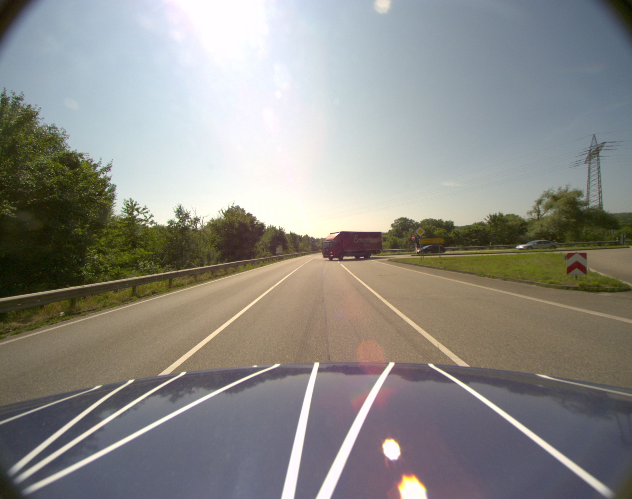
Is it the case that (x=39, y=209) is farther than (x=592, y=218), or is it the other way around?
(x=592, y=218)

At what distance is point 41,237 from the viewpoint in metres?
7.60

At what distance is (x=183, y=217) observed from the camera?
2334cm

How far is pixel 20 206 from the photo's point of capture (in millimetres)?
7032

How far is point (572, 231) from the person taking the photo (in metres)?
42.1

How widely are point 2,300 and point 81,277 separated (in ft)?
7.31

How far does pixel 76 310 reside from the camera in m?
6.14

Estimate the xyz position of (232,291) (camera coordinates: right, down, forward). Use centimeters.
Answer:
(-354, 165, 926)

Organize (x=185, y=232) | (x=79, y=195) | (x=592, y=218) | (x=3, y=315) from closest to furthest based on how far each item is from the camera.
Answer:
(x=3, y=315), (x=79, y=195), (x=185, y=232), (x=592, y=218)

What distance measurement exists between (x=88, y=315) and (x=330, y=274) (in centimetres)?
1076

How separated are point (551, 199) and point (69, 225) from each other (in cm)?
7010

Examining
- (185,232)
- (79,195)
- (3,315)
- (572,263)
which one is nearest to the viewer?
(3,315)

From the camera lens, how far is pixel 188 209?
25.1 meters

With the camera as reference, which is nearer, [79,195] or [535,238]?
[79,195]

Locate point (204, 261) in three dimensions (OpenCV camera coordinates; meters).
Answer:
(-11.34, 1.00, 22.26)

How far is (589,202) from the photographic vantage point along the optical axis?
4003 cm

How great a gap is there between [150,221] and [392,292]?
21.8 meters

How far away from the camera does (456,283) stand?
968cm

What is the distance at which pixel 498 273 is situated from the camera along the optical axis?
1068cm

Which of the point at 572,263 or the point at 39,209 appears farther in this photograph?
the point at 39,209

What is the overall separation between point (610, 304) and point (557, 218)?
51.0m

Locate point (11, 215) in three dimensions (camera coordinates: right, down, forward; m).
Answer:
(-7.85, -0.94, 5.70)

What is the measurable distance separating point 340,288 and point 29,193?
1130 centimetres
